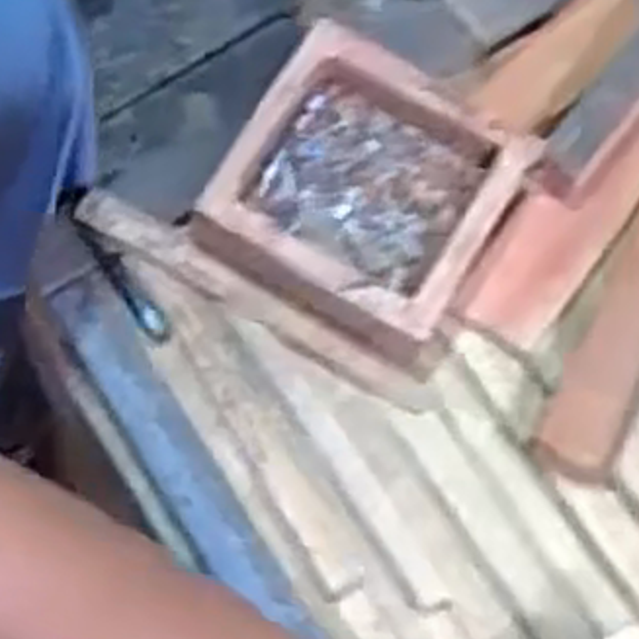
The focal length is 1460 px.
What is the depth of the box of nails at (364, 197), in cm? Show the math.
Endpoints: (242, 127), (476, 264)
Real size ≈ 10.2 cm
Size in the image = √((476 − 242)² + (264 − 127)²) = 271 px
Depth = focal length × real size ÷ size in the image = 1460 × 10.2 ÷ 271 = 55.0 cm
